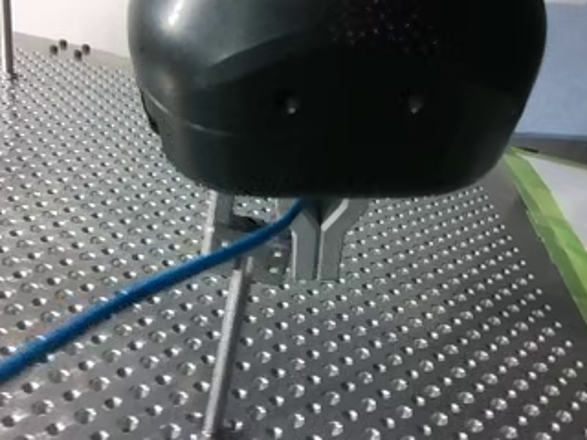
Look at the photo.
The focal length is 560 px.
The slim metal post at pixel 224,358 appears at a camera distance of 0.232 m.
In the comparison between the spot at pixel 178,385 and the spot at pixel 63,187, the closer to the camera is the spot at pixel 178,385.
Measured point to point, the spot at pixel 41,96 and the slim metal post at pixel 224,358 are 0.442 m apart.
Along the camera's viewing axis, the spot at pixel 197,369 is 0.297 m out.
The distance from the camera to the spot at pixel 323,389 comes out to 0.304 m.
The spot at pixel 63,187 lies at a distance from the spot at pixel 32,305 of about 0.138 m.
